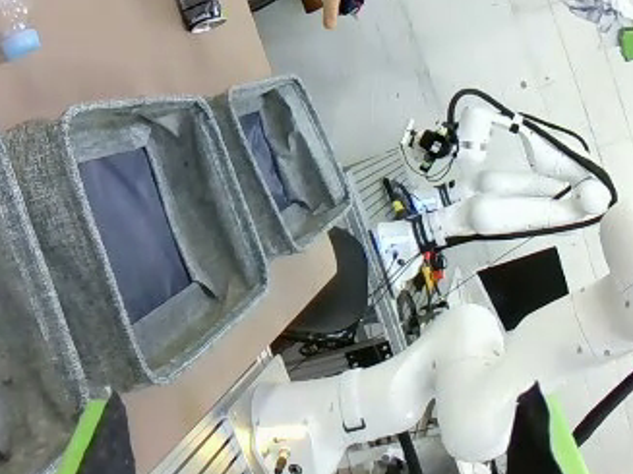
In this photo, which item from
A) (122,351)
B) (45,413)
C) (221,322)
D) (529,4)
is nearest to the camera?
(45,413)

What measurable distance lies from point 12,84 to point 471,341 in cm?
68.6

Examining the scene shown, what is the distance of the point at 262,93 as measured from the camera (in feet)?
3.15

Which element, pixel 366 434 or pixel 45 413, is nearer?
pixel 45 413

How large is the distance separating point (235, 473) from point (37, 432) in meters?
0.61

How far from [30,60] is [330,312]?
124.7cm

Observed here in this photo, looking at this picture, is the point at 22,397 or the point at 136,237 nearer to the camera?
the point at 22,397

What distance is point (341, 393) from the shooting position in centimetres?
102.7

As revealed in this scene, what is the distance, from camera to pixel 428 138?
2.05 metres

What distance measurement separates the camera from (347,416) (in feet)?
3.31

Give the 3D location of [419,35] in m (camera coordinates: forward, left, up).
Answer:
(3.689, -0.563, 1.088)

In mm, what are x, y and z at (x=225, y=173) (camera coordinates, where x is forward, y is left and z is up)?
(739, 96, 68)

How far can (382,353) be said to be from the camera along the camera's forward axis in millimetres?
2133

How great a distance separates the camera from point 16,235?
40.5 centimetres

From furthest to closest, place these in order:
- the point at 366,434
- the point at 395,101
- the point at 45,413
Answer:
the point at 395,101
the point at 366,434
the point at 45,413

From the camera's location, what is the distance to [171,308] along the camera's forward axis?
27.07 inches

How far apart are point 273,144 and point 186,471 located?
1.621 ft

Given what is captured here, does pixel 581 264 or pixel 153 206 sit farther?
pixel 581 264

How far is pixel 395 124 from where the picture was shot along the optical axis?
12.549 ft

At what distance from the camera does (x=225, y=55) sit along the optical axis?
1021 mm

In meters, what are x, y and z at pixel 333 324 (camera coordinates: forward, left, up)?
(1.712, -0.044, -0.213)

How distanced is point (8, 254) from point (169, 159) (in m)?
0.34

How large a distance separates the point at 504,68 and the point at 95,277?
136.73 inches
